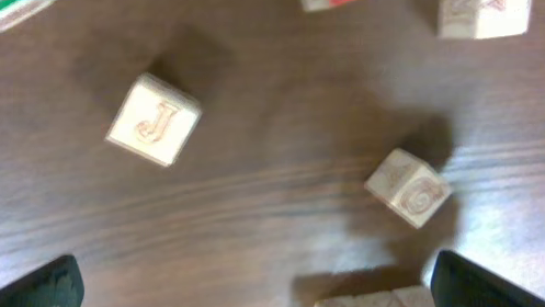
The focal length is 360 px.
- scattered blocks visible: True
